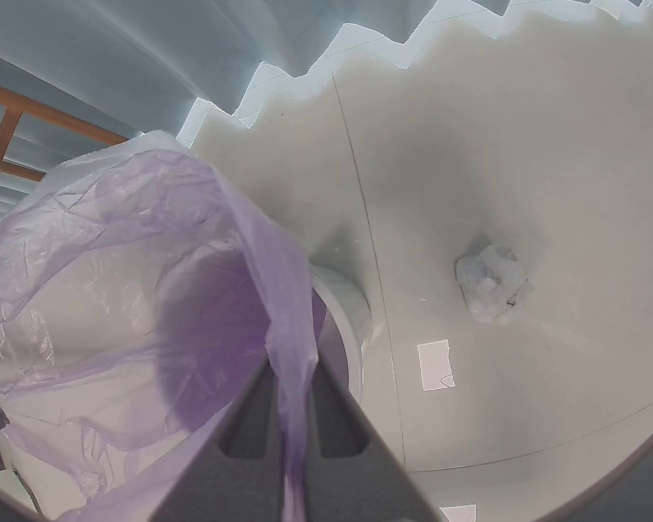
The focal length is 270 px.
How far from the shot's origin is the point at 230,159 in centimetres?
53.9

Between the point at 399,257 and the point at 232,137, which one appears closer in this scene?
the point at 399,257

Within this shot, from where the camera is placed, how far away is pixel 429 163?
419 millimetres

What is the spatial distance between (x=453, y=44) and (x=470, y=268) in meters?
0.42

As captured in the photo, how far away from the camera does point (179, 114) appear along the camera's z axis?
53.8 cm

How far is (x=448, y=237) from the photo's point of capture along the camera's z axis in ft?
1.34

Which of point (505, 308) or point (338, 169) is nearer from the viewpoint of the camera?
point (505, 308)

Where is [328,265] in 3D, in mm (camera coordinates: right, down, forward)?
(3, 7, 465)

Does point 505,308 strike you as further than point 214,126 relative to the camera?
No

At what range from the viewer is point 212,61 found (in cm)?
38.9

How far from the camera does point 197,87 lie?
405 millimetres

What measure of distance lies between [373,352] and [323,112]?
43.8cm

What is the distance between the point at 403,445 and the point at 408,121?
0.54m

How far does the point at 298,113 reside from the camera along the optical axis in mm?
493

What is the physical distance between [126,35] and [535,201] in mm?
672

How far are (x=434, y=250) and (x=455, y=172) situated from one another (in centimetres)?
12.8

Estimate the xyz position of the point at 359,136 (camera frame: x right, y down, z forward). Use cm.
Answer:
(6.2, -21.9, 45.6)

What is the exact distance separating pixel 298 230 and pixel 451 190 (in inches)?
10.39

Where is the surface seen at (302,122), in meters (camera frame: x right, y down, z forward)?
(-0.043, -0.268, 0.491)

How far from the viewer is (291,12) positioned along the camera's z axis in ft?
1.05

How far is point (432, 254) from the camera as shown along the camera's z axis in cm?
41.5
